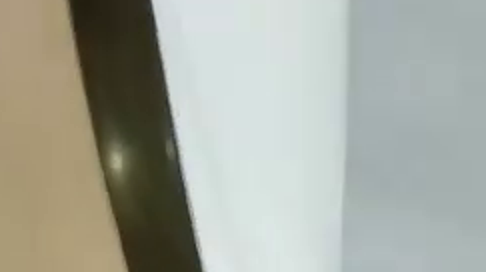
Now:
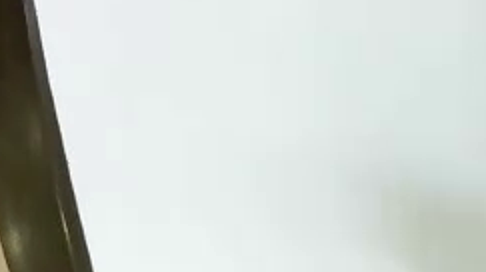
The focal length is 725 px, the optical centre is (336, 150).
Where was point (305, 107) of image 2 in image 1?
[449, 62]
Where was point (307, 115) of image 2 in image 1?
[451, 71]
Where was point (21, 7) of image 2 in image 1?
out of view
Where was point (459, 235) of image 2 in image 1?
out of view
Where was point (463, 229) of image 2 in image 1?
out of view
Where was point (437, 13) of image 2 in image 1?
out of view
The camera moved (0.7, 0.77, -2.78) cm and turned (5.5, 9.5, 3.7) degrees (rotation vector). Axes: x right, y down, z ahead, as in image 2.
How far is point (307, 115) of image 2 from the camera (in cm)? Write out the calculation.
Match in image 1: (451, 71)
Lens distortion: small
Corrected for the turn = (451, 71) rotated by (-5.5, -9.5, -3.7) degrees = (327, 138)
Shift in y = 138 - 115 = 23 px
Pixels from centre = 138 - 150 = -12 px
Depth = (focal length × move down - pixels from centre × move ahead) / shift = (725 × 0.77 - (-12) × (-2.78)) / 23 = (558.25 - 33.36) / 23 = 524.89 / 23 = 22.8 cm
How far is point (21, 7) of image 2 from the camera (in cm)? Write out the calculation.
Match in image 1: out of view, so can't triangulate
Depth ≈ 27.8 cm
